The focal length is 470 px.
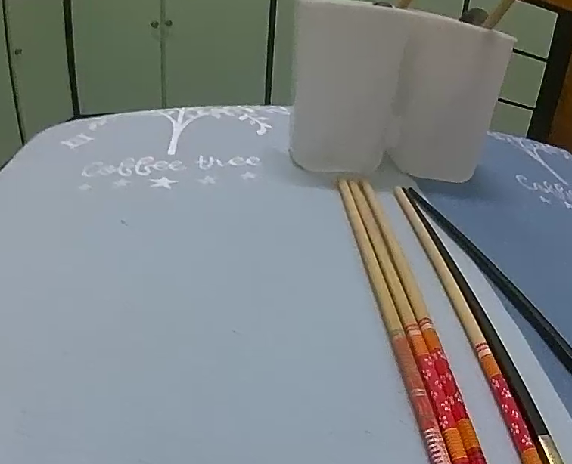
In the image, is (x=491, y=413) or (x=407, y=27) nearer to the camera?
(x=491, y=413)

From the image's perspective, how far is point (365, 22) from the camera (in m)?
0.267

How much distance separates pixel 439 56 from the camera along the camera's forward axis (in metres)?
0.284

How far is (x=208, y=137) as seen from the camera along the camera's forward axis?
1.230 ft

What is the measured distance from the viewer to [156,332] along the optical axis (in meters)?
0.183

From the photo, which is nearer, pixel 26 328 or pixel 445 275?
pixel 26 328

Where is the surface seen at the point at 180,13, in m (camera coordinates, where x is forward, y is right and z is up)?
(1.787, -0.439, 0.953)

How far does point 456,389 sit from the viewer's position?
15.7 cm

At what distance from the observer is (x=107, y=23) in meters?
1.832

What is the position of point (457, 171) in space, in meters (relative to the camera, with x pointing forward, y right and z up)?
(0.333, 0.127, 0.051)

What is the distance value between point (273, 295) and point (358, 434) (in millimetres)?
79

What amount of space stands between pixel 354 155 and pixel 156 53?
1846 millimetres

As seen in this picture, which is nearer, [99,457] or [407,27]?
[99,457]

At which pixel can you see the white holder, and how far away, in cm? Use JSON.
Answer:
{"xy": [408, 88], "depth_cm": 30.5}

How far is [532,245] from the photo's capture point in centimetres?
26.7

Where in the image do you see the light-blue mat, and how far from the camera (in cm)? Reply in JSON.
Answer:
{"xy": [123, 356], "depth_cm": 17.0}

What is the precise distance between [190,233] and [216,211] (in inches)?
1.05

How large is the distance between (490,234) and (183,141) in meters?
0.240

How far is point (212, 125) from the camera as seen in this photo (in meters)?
0.397
